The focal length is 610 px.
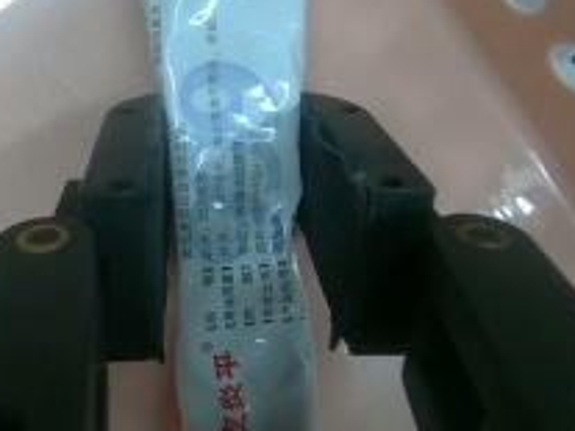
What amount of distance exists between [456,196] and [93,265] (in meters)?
0.072

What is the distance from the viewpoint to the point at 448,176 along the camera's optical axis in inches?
4.56

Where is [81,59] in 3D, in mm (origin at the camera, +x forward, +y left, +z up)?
(102, 36, 28)

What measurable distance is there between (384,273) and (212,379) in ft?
0.098

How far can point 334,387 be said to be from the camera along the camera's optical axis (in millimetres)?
115

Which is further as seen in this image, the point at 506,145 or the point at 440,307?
the point at 506,145

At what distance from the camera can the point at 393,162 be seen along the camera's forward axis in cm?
8.1

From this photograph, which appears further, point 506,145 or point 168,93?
point 506,145

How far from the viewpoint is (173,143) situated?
9.0 centimetres

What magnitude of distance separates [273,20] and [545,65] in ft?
0.147

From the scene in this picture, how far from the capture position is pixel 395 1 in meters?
0.111

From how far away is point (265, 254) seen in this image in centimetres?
9.2

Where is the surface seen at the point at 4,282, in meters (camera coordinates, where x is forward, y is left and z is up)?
(0.064, 0.032, -0.008)

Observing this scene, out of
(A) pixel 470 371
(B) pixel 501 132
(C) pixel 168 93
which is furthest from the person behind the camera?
(B) pixel 501 132

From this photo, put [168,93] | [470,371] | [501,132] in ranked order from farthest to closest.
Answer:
[501,132] > [168,93] > [470,371]

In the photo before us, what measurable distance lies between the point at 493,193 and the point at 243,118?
0.175ft

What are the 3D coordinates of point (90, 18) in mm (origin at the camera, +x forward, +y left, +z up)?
(102, 35, 35)

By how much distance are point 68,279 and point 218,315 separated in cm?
2.9

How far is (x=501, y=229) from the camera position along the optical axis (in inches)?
3.15

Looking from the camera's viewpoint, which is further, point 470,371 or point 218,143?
point 218,143

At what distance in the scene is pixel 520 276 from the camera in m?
0.071

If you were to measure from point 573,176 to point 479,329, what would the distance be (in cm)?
6.3

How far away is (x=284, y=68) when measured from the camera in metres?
0.090
